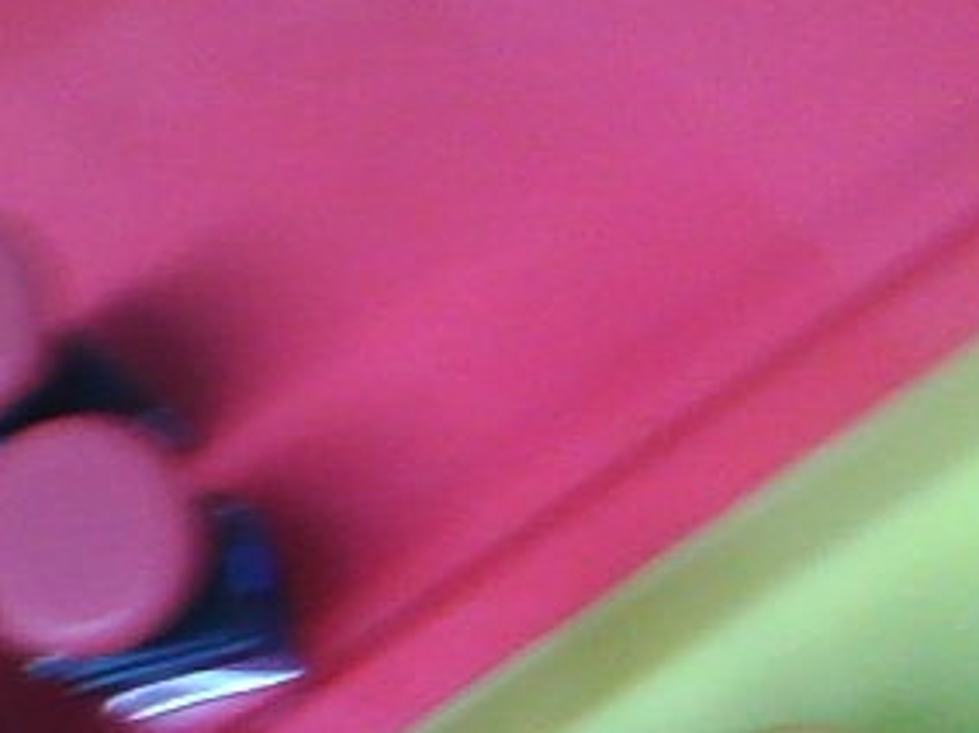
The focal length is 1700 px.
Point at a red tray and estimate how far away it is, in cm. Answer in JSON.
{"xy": [531, 112], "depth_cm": 34.2}
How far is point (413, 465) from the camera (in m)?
0.327
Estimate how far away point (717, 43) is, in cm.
33.9
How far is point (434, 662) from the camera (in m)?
0.288
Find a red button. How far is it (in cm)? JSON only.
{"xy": [77, 548], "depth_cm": 25.3}
